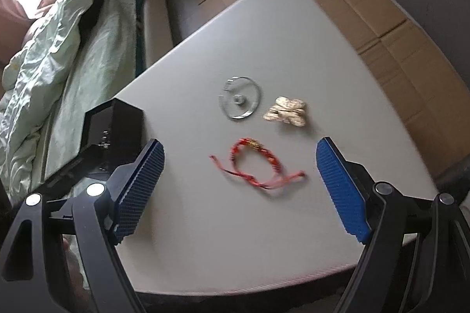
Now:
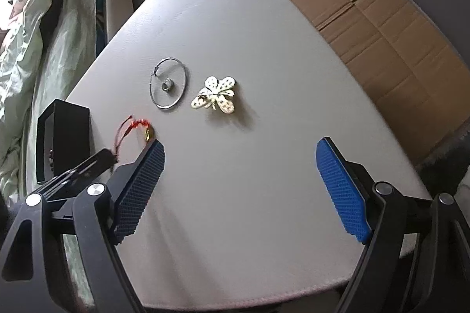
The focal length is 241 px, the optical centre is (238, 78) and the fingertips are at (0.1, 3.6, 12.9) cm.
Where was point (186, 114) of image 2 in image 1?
[255, 125]
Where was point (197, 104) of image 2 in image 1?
[270, 117]
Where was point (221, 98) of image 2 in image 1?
[293, 114]
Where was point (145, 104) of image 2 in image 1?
[210, 113]
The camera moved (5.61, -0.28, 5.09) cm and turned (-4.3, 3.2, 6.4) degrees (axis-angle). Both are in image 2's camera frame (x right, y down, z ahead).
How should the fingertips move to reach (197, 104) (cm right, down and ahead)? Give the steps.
Same point in image 1: (270, 117)
Lens distortion: small
Without the rotation = (270, 117) rotated by (4.3, -3.2, -6.4) degrees = (259, 95)
Disparity in x = 259 - 197 = 62 px
Pixels from centre = 259 - 238 = 21 px
Depth = (focal length · move right - pixels from centre · move ahead) / disparity = (241 · 5.61 - 21 · 5.09) / 62 = (1352.01 - 106.89) / 62 = 1245.12 / 62 = 20.1 cm
Right of the camera = (x - centre x) · depth / focal length = (197 - 238) · 20.1 / 241 = -3.4 cm
Down from the camera = (y - centre y) · depth / focal length = (104 - 78) · 20.1 / 241 = 2.2 cm
From the fingertips = (right, down, depth) - fingertips = (-3.4, 2.2, 20.1) - (0.1, 3.6, 12.9) = (-3.5, -1.4, 7.2) cm
Would closing now pinch that exact spot? no
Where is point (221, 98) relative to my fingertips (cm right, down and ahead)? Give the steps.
Same point in image 1: (293, 114)
Lens distortion: small
Without the rotation = (293, 114) rotated by (4.3, -3.2, -6.4) degrees = (281, 90)
Disparity in x = 281 - 221 = 60 px
Pixels from centre = 281 - 238 = 43 px
Depth = (focal length · move right - pixels from centre · move ahead) / disparity = (241 · 5.61 - 43 · 5.09) / 60 = (1352.01 - 218.87) / 60 = 1133.14 / 60 = 18.9 cm
Right of the camera = (x - centre x) · depth / focal length = (221 - 238) · 18.9 / 241 = -1.3 cm
Down from the camera = (y - centre y) · depth / focal length = (98 - 78) · 18.9 / 241 = 1.6 cm
From the fingertips = (right, down, depth) - fingertips = (-1.3, 1.6, 18.9) - (0.1, 3.6, 12.9) = (-1.4, -2.0, 6.0) cm
Would closing now pinch that exact spot? no
